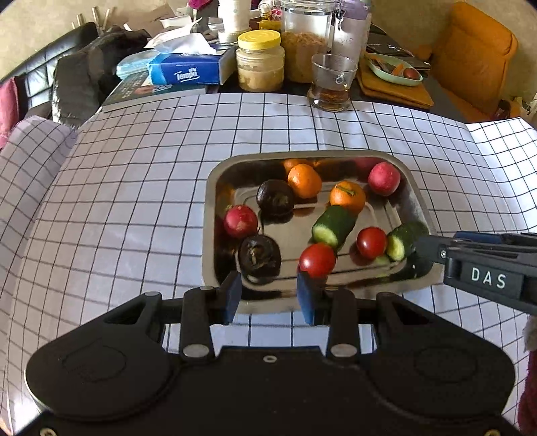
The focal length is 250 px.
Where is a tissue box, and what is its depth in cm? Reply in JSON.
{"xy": [172, 68], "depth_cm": 39.7}
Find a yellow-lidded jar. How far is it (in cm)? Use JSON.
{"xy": [260, 52], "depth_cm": 36.0}
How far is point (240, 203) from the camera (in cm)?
29.9
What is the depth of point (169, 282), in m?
0.25
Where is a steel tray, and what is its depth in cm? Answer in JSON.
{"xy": [235, 179], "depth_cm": 29.8}
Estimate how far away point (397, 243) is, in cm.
24.4
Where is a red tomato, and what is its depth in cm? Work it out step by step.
Location: (372, 241)
Edge pixels: (371, 226), (371, 259)
Size in the image = 259 - 226 = 33 px
True size ≈ 3.5 cm
Depth = focal length · true size / size in the image = 250 · 3.5 / 33 = 26.5 cm
